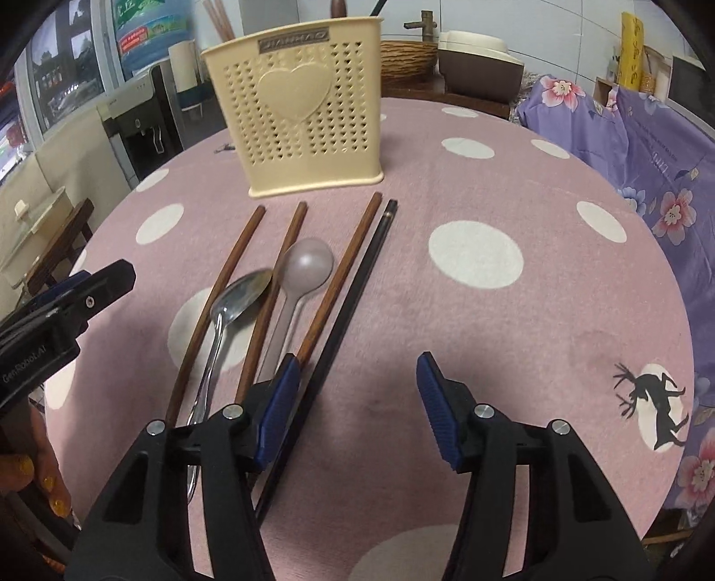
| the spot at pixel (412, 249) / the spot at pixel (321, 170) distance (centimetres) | 11.7 |
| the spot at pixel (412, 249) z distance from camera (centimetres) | 18.7 |
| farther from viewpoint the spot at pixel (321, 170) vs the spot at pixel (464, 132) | spot at pixel (464, 132) |
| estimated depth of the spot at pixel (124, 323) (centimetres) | 16.1 |
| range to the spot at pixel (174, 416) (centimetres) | 11.7 |
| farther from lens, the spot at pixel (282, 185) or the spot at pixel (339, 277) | spot at pixel (282, 185) |
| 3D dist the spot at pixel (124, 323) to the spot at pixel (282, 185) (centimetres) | 19.0 |
